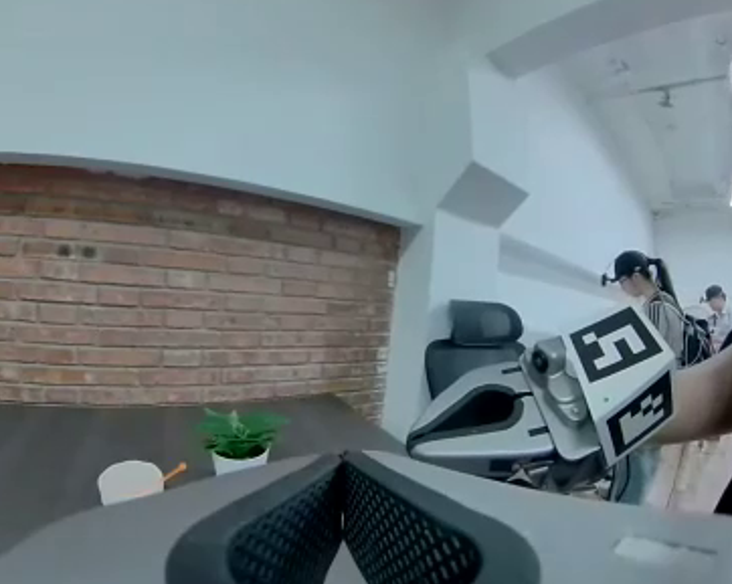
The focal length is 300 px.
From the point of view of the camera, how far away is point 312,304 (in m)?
1.036

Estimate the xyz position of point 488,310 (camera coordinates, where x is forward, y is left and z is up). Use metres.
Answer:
(1.092, -0.452, -0.067)

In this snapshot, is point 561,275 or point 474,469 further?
point 561,275

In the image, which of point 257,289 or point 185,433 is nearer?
point 185,433

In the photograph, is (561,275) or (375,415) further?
(561,275)

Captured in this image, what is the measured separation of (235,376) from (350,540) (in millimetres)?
919

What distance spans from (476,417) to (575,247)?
218.5cm

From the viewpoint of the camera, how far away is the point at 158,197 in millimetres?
741

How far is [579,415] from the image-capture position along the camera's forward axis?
17.3 centimetres

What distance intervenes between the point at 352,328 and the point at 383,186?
523 millimetres

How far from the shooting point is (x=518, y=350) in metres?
1.127

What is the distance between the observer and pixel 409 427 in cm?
110.1

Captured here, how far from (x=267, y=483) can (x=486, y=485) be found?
0.209ft

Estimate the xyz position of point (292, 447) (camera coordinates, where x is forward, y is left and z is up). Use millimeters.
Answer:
(688, 178, -385)

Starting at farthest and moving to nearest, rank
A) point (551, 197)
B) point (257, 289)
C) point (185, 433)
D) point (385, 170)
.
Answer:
point (551, 197)
point (385, 170)
point (257, 289)
point (185, 433)

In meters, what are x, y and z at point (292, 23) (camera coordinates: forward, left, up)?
(0.786, 0.226, 0.879)

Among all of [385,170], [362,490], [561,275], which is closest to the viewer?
[362,490]

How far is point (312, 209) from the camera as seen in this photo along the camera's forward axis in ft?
3.330

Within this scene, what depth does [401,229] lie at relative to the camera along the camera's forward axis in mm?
1230

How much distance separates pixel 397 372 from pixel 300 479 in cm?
113.7

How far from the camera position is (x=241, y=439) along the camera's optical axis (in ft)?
1.585

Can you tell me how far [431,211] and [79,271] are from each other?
3.734 feet

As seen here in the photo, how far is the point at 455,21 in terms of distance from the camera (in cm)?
110.8
